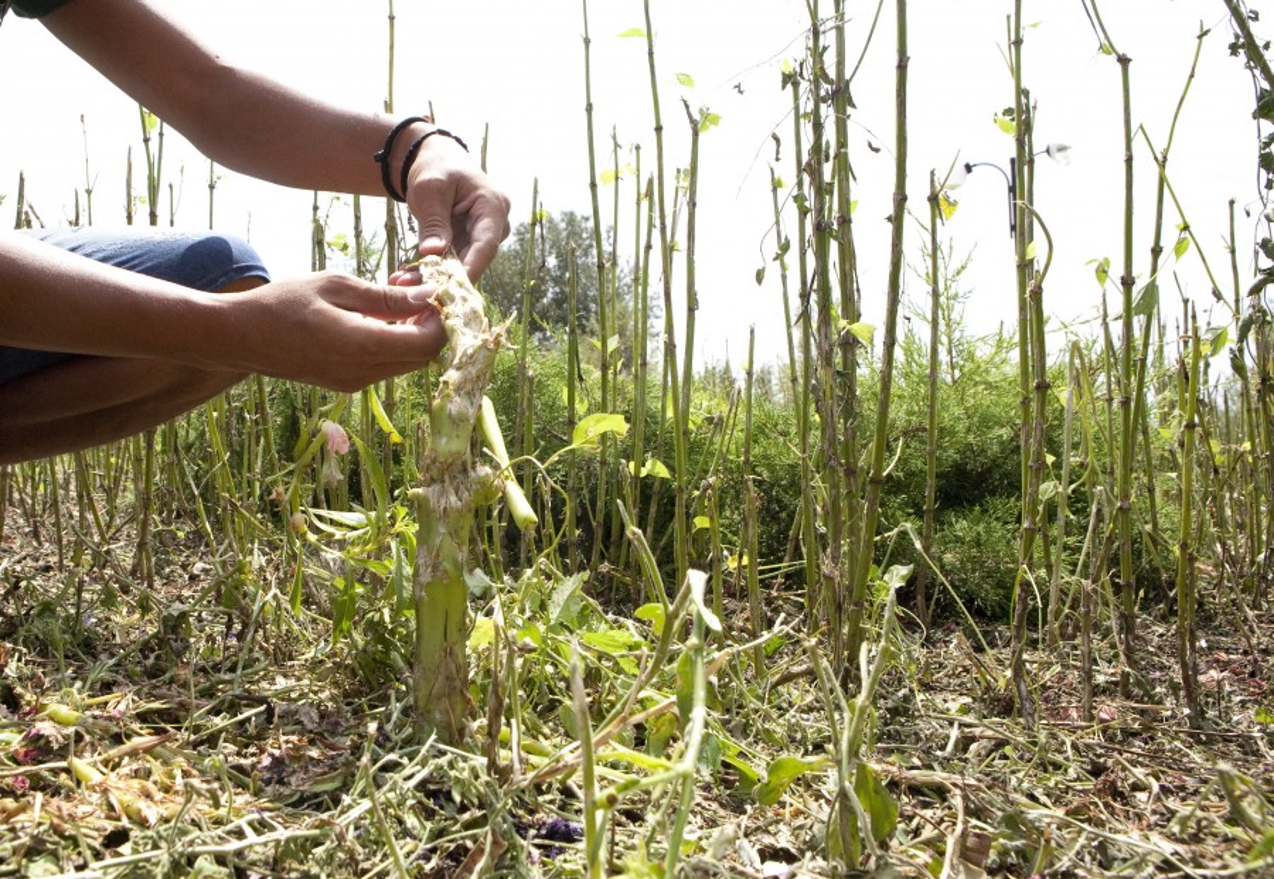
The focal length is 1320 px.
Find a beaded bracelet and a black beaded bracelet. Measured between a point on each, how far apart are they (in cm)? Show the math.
Beaded bracelet: pixel (409, 154), depth: about 99.5 cm
Black beaded bracelet: pixel (389, 147), depth: about 101.5 cm
Gap across the image: about 2.1 cm
Depth gap = 101.5 - 99.5 = 2.0 cm
Straight-line distance = sqrt(gap across the image^2 + depth gap^2) = sqrt(2.1^2 + 2.0^2) = 2.9 cm
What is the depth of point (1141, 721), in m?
0.946
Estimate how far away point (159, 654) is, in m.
1.053
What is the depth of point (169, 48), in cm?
107.5
